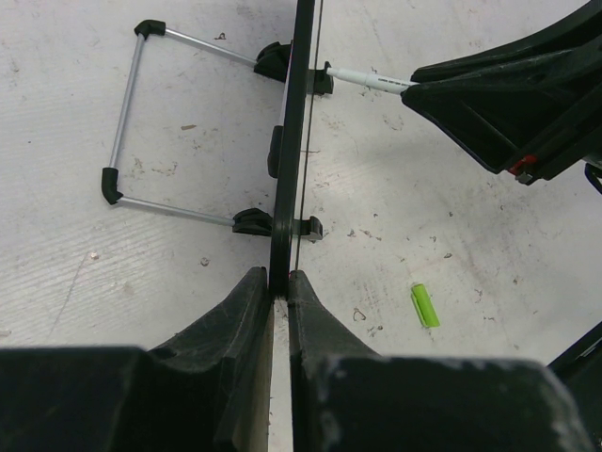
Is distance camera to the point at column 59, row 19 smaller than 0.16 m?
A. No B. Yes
A.
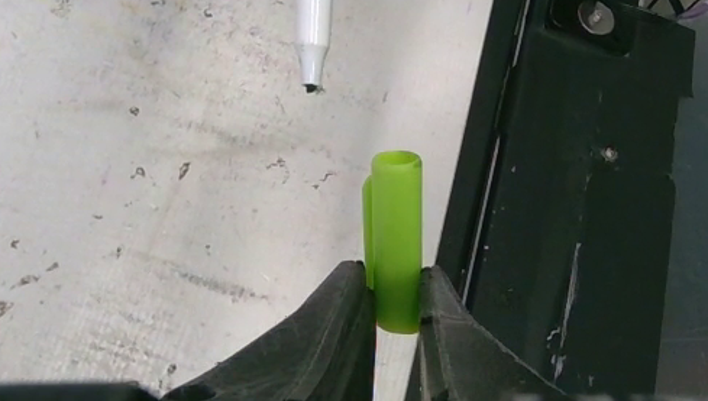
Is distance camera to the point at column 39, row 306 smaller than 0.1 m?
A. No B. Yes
A.
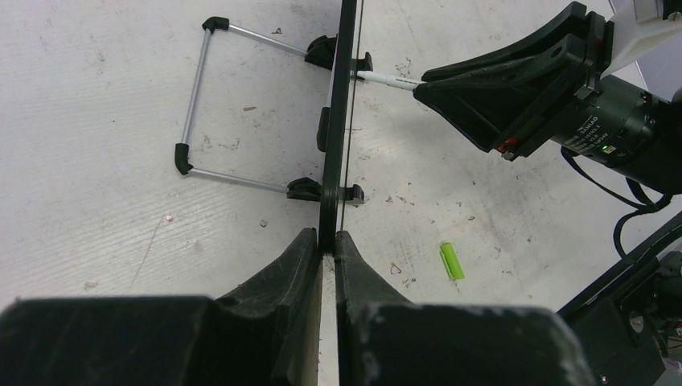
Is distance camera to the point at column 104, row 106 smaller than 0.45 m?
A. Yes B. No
A.
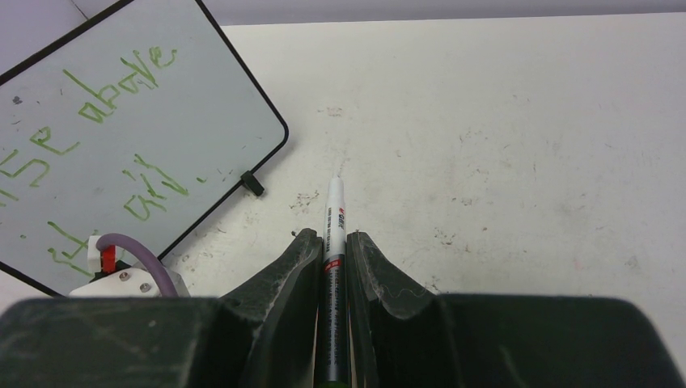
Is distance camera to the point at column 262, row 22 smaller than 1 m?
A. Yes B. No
A.
